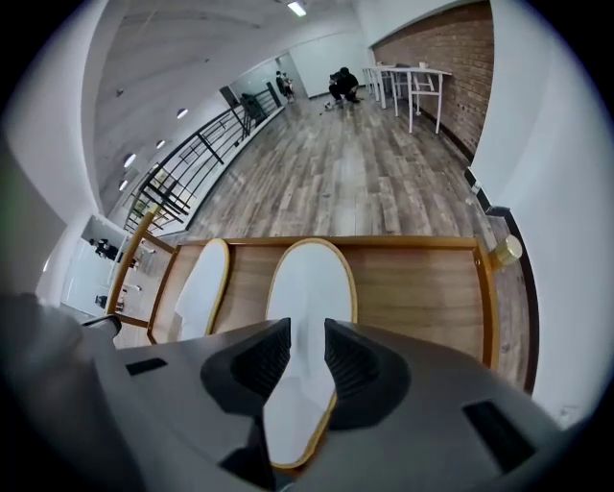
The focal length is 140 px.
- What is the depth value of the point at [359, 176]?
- roughly 114.8 cm
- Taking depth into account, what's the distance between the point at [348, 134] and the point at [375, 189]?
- roughly 121.4 cm
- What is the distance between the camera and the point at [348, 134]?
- roughly 158.9 cm
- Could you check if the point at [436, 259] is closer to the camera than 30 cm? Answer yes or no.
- yes
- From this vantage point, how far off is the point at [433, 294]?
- roughly 11.9 cm
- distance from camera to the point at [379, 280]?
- roughly 14.8 cm
